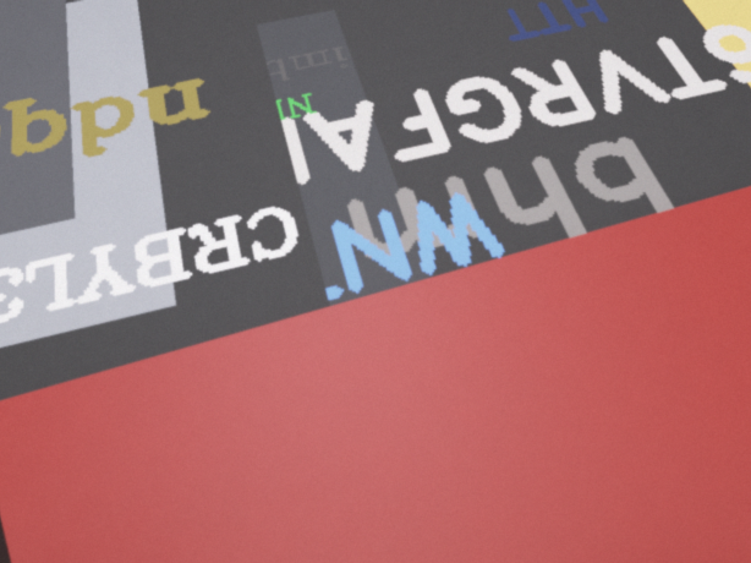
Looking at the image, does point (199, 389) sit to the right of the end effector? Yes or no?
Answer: No
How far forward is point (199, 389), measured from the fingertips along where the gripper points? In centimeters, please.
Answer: 3.4 cm
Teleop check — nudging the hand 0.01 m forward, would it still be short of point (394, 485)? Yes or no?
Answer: Yes
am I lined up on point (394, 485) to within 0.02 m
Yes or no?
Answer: Yes
